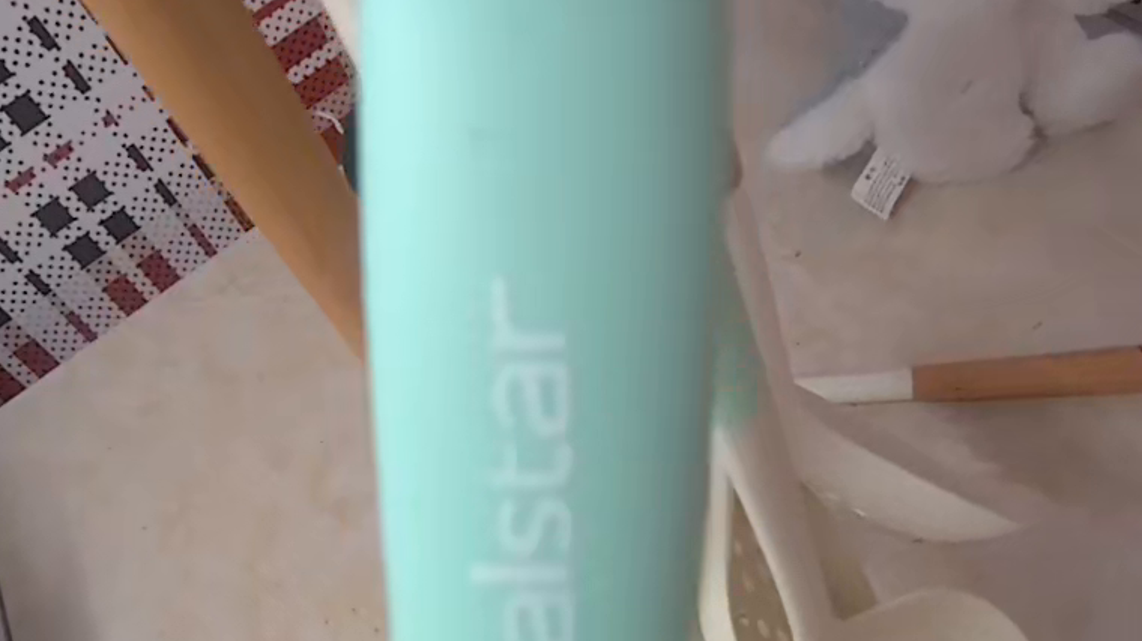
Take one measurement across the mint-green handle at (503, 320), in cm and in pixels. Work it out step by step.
Physical size ~ 2.0 cm
Endpoints: (368, 320), (709, 320)
Size in pixels = 709 - 368 = 341 px
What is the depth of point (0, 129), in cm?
67.5
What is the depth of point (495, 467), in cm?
6.1
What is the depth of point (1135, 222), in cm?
51.9
